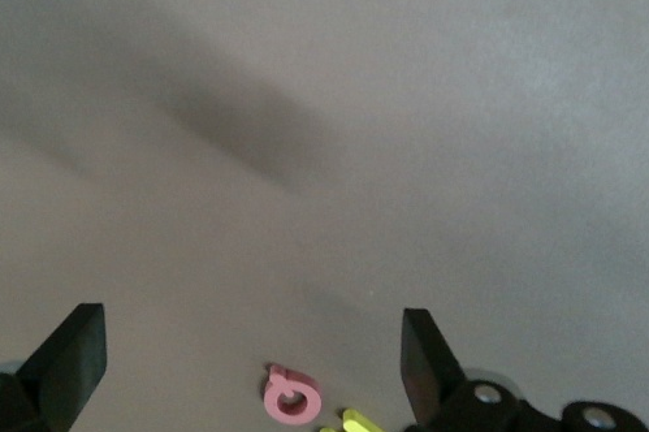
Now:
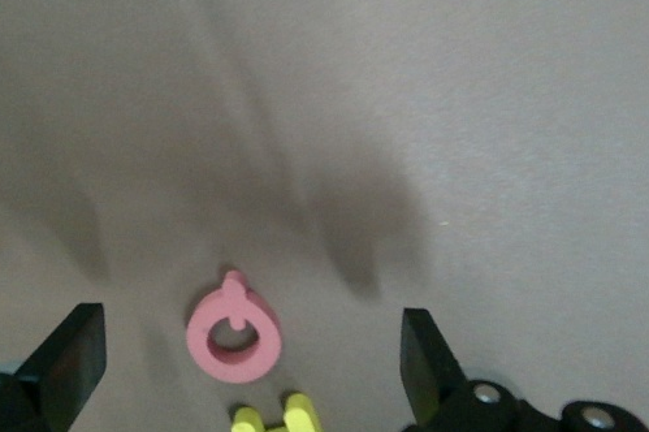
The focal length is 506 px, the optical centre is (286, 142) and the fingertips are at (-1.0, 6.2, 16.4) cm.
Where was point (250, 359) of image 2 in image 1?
[306, 409]
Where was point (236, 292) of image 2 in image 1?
[278, 378]
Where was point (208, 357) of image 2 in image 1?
[283, 415]
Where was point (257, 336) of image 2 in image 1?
[304, 396]
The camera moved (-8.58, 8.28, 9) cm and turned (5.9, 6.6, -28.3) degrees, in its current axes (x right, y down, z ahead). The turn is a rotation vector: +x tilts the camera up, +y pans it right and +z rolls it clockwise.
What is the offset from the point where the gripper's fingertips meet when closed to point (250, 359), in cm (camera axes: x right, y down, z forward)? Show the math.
Same point in image 1: (306, 409)
Lens distortion: small
Without the rotation = (306, 409) rotated by (-5.9, -6.6, 28.3) degrees = (96, 444)
Disparity in x = 96 - 250 = -154 px
Pixels from centre = 96 - 286 = -190 px
Depth = (focal length * move right - pixels from centre * move ahead) / disparity = (506 * (-8.58) - (-190) * 9) / (-154) = (-4341.48 - (-1710)) / (-154) = -2631.48 / (-154) = 17.1 cm
Right of the camera = (x - centre x) * depth / focal length = (250 - 286) * 17.1 / 506 = -1.2 cm
Down from the camera = (y - centre y) * depth / focal length = (359 - 142) * 17.1 / 506 = 7.3 cm
From the fingertips = (right, down, depth) - fingertips = (-1.2, 7.3, 17.1) - (-1.0, 6.2, 16.4) = (-0.2, 1.1, 0.7) cm
Is that point where the fingertips would close? maybe
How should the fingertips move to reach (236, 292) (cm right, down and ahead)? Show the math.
Same point in image 1: (278, 378)
Lens distortion: small
Without the rotation = (278, 378) rotated by (-5.9, -6.6, 28.3) degrees = (86, 399)
Disparity in x = 86 - 236 = -150 px
Pixels from centre = 86 - 286 = -200 px
Depth = (focal length * move right - pixels from centre * move ahead) / disparity = (506 * (-8.58) - (-200) * 9) / (-150) = (-4341.48 - (-1800)) / (-150) = -2541.48 / (-150) = 16.9 cm
Right of the camera = (x - centre x) * depth / focal length = (236 - 286) * 16.9 / 506 = -1.7 cm
Down from the camera = (y - centre y) * depth / focal length = (292 - 142) * 16.9 / 506 = 5.0 cm
From the fingertips = (right, down, depth) - fingertips = (-1.7, 5.0, 16.9) - (-1.0, 6.2, 16.4) = (-0.7, -1.2, 0.5) cm
Is that point where the fingertips would close? maybe
